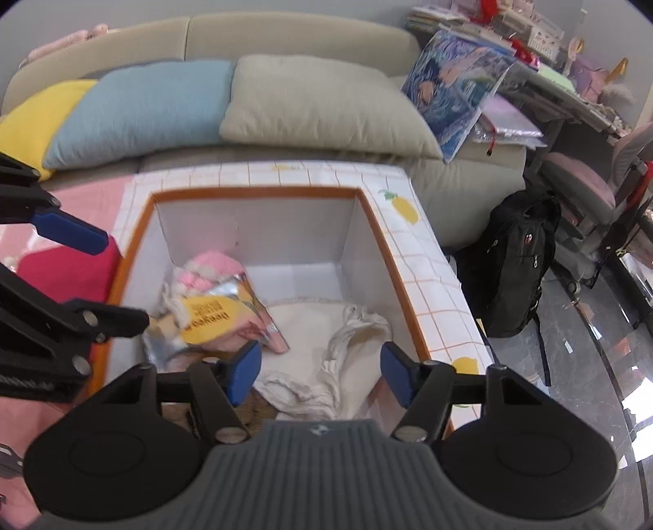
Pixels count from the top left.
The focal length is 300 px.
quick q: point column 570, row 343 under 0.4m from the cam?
No
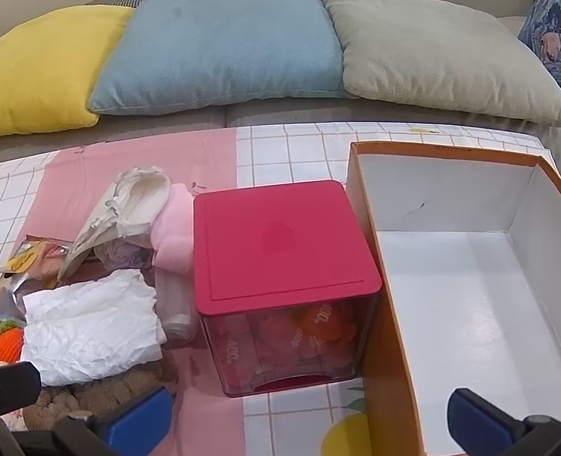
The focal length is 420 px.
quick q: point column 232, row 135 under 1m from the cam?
Yes
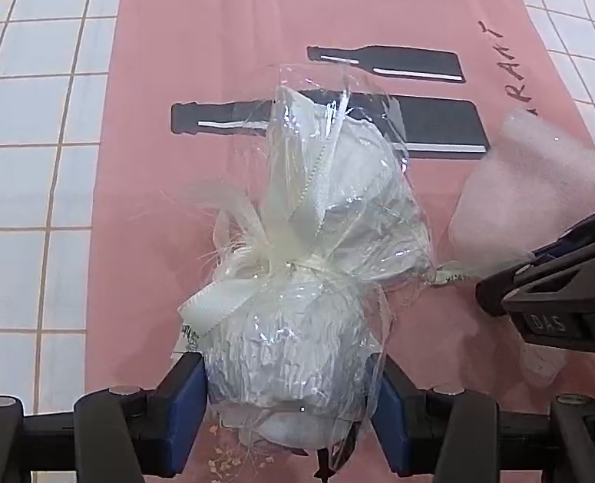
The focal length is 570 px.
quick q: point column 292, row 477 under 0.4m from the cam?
Yes
